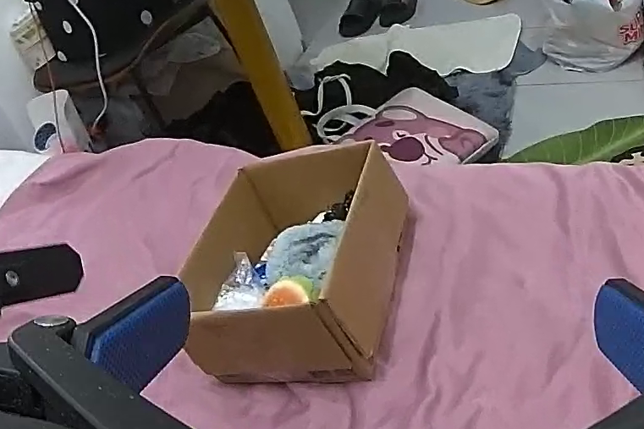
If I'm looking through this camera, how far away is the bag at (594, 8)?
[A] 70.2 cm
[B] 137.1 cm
B

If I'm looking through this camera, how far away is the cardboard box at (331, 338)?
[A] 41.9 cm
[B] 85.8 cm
A

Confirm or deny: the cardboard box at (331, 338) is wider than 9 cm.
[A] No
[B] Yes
B

